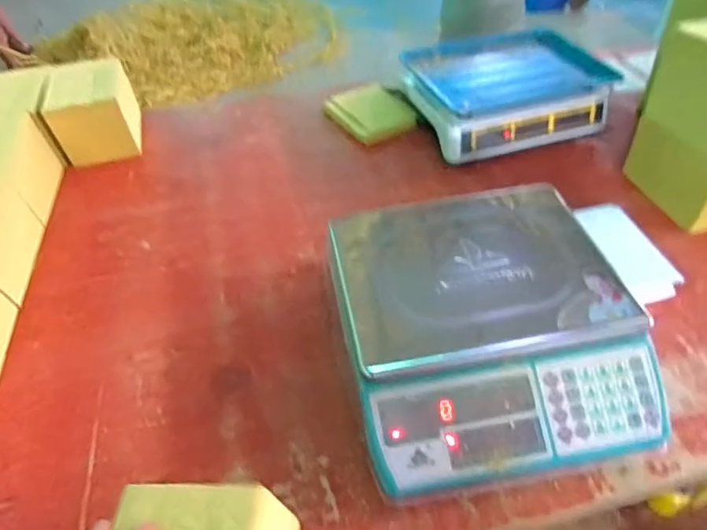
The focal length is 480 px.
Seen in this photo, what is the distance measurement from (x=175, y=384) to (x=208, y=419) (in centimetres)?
6.5

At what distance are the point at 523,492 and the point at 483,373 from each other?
0.398 ft

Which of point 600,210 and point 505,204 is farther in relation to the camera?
point 600,210

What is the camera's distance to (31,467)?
0.495 m

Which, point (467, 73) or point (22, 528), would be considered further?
point (467, 73)

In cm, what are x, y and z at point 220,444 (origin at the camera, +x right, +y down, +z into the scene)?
(-14.0, 19.0, 50.4)

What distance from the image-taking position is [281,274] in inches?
26.31

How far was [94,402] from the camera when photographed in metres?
0.543

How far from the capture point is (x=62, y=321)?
617mm

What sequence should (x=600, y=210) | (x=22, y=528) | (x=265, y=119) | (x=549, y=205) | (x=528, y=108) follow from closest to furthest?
1. (x=22, y=528)
2. (x=549, y=205)
3. (x=600, y=210)
4. (x=528, y=108)
5. (x=265, y=119)

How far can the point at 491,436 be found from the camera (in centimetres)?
45.3

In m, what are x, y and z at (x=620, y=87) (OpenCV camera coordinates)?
(0.528, -0.351, 0.944)

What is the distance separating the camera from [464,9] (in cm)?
222.3

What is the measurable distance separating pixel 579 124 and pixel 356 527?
0.740 meters

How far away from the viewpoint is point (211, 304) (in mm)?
630

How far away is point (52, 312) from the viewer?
0.626 m

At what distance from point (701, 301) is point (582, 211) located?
0.187 m

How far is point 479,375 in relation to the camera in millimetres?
465

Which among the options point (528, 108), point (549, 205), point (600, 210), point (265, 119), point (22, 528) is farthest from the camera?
point (265, 119)

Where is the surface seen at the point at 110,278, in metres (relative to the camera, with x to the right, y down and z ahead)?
(-0.337, 0.019, 0.664)

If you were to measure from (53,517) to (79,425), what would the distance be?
93 millimetres

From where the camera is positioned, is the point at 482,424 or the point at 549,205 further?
the point at 549,205

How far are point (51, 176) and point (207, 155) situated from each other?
0.252 metres
